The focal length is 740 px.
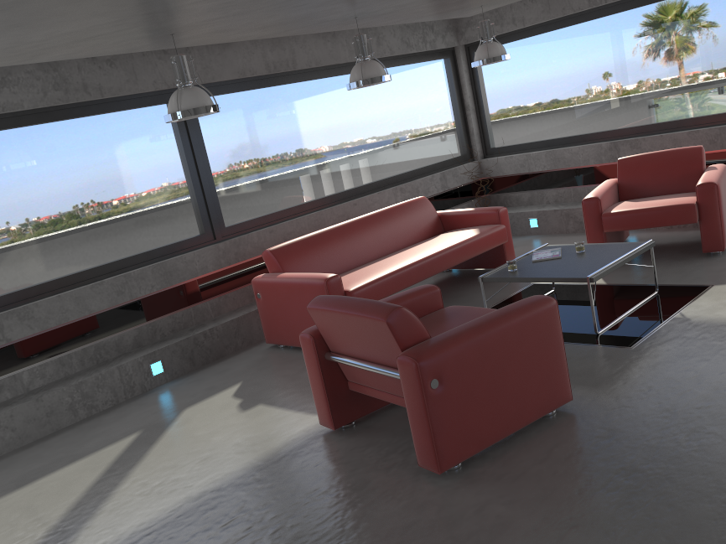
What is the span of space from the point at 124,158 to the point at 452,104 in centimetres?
476

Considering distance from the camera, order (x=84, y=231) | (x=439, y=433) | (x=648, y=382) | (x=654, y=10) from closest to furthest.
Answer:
(x=439, y=433) → (x=648, y=382) → (x=84, y=231) → (x=654, y=10)

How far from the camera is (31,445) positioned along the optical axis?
5490 millimetres

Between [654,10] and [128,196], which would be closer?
[128,196]

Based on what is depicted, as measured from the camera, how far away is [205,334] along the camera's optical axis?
21.8 feet

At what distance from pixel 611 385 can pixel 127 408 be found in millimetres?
3674

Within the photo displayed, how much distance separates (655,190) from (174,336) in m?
4.85

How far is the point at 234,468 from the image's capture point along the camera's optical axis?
4.36 meters

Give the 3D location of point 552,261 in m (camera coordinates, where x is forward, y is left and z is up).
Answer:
(5.96, -1.50, 0.09)

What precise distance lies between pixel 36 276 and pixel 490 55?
4.70 meters

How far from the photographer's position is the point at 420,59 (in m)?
9.32

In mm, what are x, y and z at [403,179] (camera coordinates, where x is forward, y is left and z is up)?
(9098, -493, 1122)

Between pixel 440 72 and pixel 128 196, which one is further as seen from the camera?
pixel 440 72

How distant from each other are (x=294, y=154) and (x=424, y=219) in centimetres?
155

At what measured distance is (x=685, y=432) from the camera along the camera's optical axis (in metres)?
3.71

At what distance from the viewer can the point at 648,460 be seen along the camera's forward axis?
11.6 ft

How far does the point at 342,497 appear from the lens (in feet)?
12.3

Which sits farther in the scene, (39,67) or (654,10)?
(654,10)

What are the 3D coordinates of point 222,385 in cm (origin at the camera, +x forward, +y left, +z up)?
(595, 113, -92)

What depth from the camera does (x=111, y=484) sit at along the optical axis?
14.7 feet

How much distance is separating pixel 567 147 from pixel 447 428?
628cm

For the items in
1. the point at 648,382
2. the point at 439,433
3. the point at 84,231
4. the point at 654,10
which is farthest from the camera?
the point at 654,10

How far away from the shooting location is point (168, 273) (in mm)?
6738
